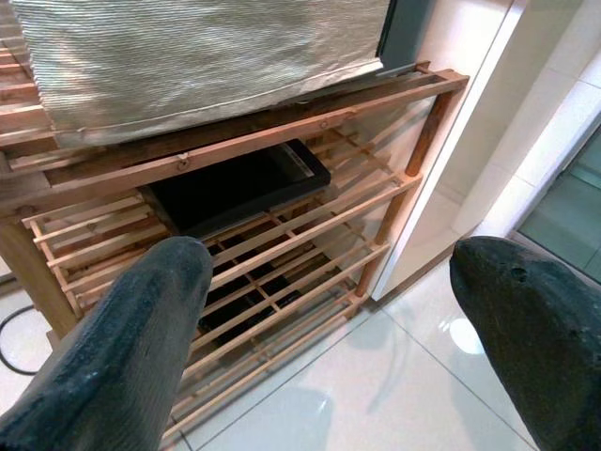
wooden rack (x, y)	x=283, y=236
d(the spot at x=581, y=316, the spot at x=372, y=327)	94.5 centimeters
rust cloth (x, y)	no rust cloth in this image
